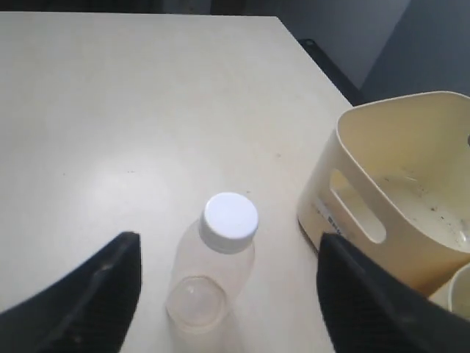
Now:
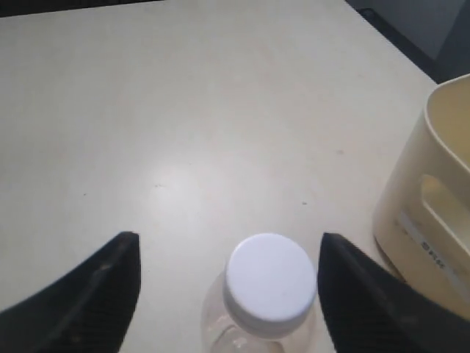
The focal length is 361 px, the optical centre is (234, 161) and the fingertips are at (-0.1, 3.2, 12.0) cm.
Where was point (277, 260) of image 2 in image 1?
[235, 207]
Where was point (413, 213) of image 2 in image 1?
[324, 197]
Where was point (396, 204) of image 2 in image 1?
[313, 192]
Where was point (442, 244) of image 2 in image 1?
[340, 217]
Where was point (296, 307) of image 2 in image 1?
[245, 231]
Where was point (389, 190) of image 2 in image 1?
[309, 181]
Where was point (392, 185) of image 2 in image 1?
[312, 178]
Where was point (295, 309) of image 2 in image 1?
[244, 233]
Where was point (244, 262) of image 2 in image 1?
[216, 208]
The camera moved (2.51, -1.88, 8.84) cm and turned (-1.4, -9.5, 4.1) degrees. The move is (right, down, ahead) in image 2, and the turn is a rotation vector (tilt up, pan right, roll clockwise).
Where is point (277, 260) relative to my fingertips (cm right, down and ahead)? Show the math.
Same point in image 1: (235, 207)
Lens distortion: small
Corrected for the turn = (235, 207) rotated by (1.4, 9.5, -4.1) degrees = (298, 196)
Shift in y = 196 − 260 = -64 px
Pixels from centre = 196 − 161 = 35 px
Depth = (focal length × move down − pixels from centre × move ahead) / shift = (361 × (-1.88) − 35 × 8.84) / (-64) = (-678.68 − 309.4) / (-64) = -988.08 / (-64) = 15.4 cm
Right of the camera = (x − centre x) × depth / focal length = (277 − 234) × 15.4 / 361 = 1.8 cm
Down from the camera = (y − centre y) × depth / focal length = (260 − 161) × 15.4 / 361 = 4.2 cm
Offset = (right, down, depth) − fingertips = (1.8, 4.2, 15.4) − (-0.1, 3.2, 12.0) = (1.9, 1.0, 3.4) cm
Between the fingers? no
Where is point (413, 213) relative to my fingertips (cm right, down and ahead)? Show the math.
Same point in image 1: (324, 197)
Lens distortion: small
Corrected for the turn = (324, 197) rotated by (1.4, 9.5, -4.1) degrees = (393, 181)
Shift in y = 181 − 213 = -32 px
Pixels from centre = 181 − 161 = 20 px
Depth = (focal length × move down − pixels from centre × move ahead) / shift = (361 × (-1.88) − 20 × 8.84) / (-32) = (-678.68 − 176.8) / (-32) = -855.48 / (-32) = 26.7 cm
Right of the camera = (x − centre x) × depth / focal length = (413 − 234) × 26.7 / 361 = 13.2 cm
Down from the camera = (y − centre y) × depth / focal length = (213 − 161) × 26.7 / 361 = 3.8 cm
Offset = (right, down, depth) − fingertips = (13.2, 3.8, 26.7) − (-0.1, 3.2, 12.0) = (13.3, 0.6, 14.7) cm
Between the fingers? no
